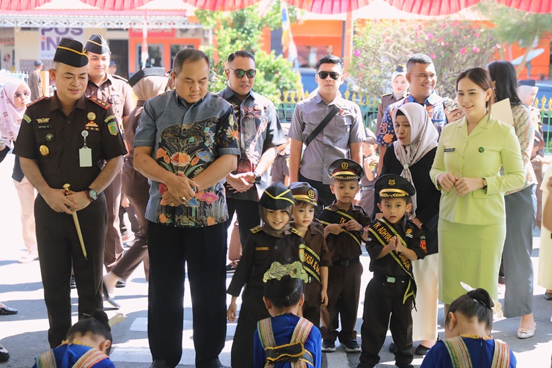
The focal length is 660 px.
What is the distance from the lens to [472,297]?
3.03 meters

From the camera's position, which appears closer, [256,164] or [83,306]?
[83,306]

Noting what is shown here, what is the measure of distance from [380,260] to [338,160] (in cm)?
74

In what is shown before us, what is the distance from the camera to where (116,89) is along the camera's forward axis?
5.50m

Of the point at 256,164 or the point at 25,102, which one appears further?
the point at 25,102

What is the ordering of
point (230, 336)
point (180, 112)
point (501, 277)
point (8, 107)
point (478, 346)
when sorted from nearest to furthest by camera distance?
point (478, 346)
point (180, 112)
point (230, 336)
point (501, 277)
point (8, 107)

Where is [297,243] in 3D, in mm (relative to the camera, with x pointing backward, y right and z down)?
(-3910, 130, 354)

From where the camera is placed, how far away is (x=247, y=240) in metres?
3.86

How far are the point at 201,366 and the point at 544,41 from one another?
84.2 feet

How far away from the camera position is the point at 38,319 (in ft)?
15.9

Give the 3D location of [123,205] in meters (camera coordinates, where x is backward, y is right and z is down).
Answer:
(-6.33, -1.47, 0.21)

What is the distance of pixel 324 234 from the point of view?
13.8ft

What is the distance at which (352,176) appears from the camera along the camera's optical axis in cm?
429

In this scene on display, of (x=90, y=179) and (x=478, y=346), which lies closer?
(x=478, y=346)

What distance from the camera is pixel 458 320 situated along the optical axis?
2.92 m

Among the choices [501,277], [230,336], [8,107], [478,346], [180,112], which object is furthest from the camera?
[8,107]

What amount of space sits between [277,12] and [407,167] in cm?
1256

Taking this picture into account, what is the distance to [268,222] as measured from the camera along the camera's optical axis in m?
3.85

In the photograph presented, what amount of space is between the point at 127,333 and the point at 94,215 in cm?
114

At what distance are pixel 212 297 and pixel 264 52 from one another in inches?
472

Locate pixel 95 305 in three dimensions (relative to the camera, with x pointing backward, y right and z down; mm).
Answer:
(-3988, -1097, 737)

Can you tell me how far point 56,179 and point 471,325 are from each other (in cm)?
242

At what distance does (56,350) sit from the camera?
8.86 ft
